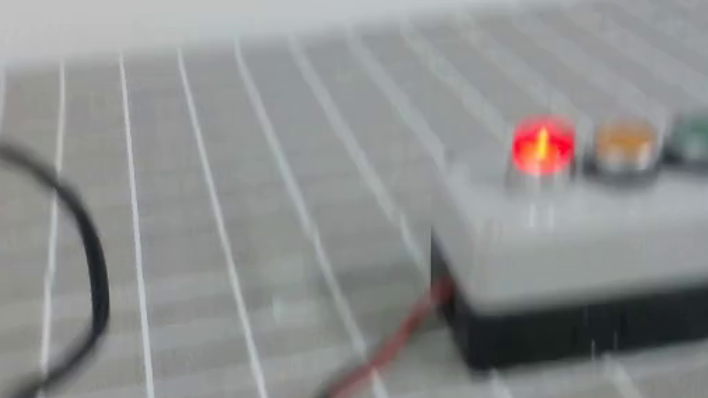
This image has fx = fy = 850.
Do you know how wide the glowing round red button at (543, 143) is?
(A) 6 mm
(B) 12 mm
(C) 23 mm
(D) 46 mm
=> C
how far away is the glowing round red button at (543, 143) from the camera in this shot
(A) 337 mm
(B) 483 mm
=> A
